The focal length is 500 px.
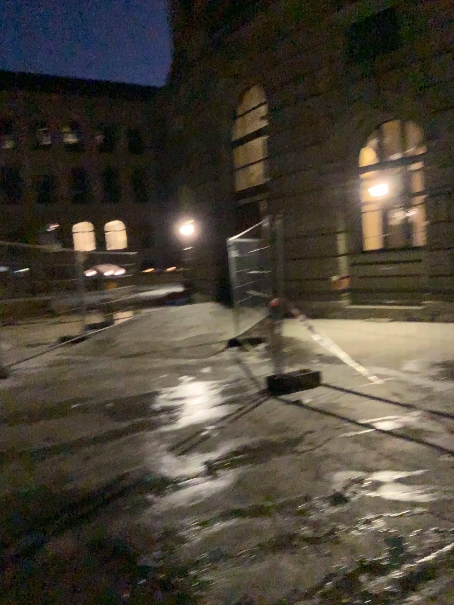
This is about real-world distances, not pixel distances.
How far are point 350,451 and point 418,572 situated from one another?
149cm

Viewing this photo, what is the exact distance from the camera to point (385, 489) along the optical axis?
3.16 m

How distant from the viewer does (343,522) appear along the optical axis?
9.18 feet

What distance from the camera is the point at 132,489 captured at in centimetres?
337

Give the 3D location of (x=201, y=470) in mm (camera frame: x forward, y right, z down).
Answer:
(3627, -180, 1257)

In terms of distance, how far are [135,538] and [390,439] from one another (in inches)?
86.2

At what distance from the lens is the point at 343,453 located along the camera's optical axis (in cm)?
377

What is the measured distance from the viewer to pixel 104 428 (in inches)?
185

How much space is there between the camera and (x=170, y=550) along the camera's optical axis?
2.61 metres

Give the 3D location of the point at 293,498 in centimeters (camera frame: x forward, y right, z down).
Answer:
(312, 42, 126)

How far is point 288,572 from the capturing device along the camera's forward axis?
2.39 m

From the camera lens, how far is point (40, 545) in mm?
2709

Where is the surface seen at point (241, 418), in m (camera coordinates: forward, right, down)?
(4.75, 0.14, 1.15)

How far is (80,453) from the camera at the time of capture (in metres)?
4.08
